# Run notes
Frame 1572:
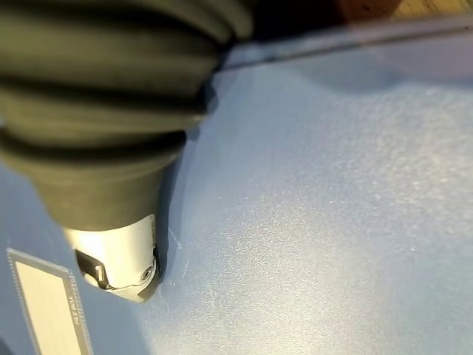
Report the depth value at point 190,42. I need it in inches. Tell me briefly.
The depth is 2.9 inches.
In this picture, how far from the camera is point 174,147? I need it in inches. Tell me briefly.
3.5 inches, roughly.
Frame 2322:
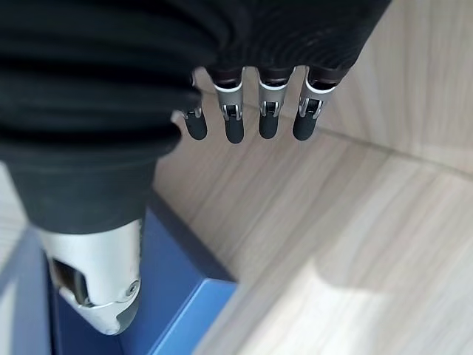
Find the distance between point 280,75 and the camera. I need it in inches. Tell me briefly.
4.7 inches, roughly.
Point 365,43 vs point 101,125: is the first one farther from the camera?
Yes
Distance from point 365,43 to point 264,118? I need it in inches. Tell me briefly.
It comes to 3.0 inches.
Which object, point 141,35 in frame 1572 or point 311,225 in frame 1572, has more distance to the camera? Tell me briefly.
Point 311,225 in frame 1572 is further.
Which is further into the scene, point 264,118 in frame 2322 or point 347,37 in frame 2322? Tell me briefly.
Looks like point 264,118 in frame 2322.
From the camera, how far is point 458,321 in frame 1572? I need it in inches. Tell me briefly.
Roughly 3.7 inches from the viewpoint.
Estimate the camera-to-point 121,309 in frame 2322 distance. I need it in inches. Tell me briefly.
3.0 inches.
